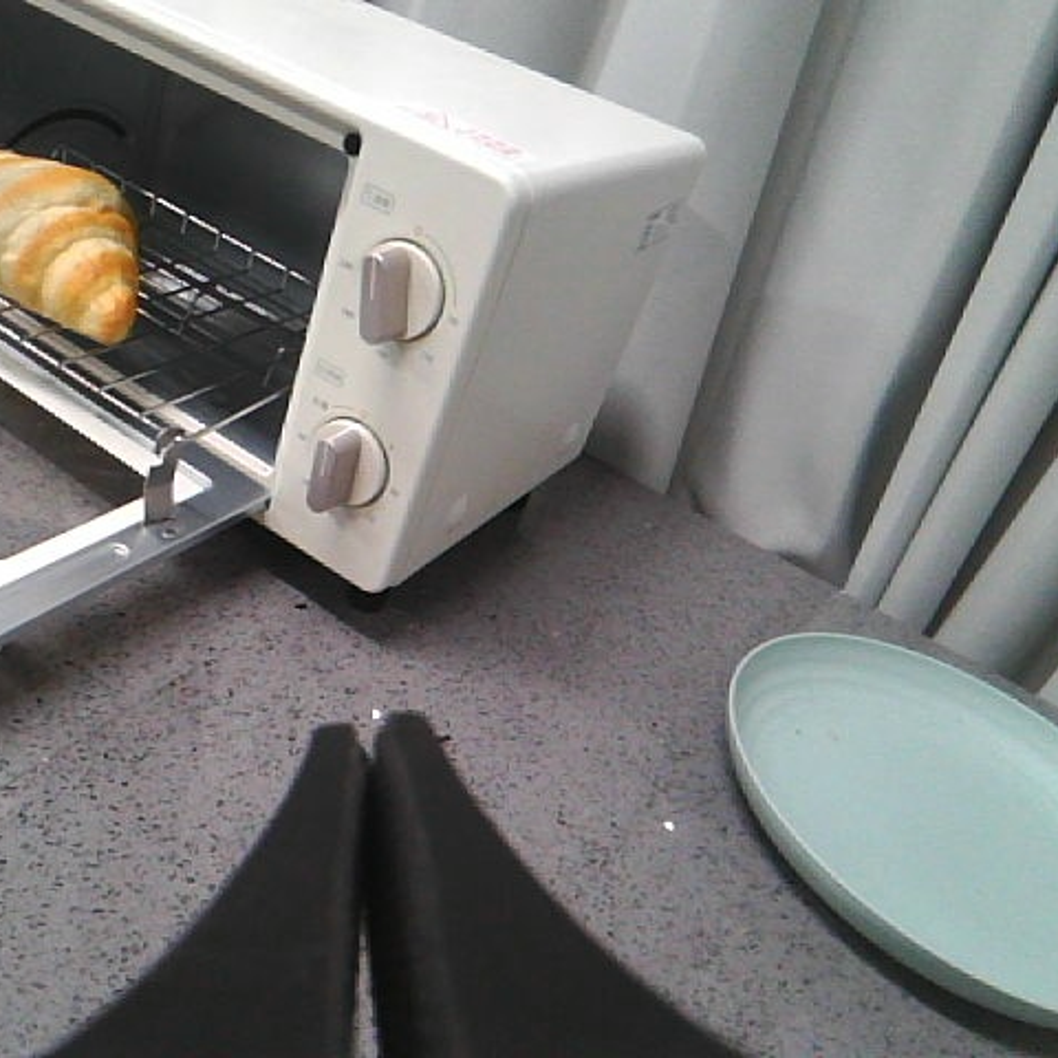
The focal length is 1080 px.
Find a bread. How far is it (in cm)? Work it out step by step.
Location: (42, 230)
Opposite edges: (10, 295), (72, 166)
Apparent size = sqrt((72 - 10)**2 + (295 - 166)**2) = 143 px
True size ~ 6.4 cm
Depth = focal length * true size / apparent size = 1080 * 6.4 / 143 = 48.3 cm
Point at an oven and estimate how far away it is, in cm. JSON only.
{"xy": [404, 232], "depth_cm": 38.5}
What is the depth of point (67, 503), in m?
0.49
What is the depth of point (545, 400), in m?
0.49
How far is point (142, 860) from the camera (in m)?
0.34
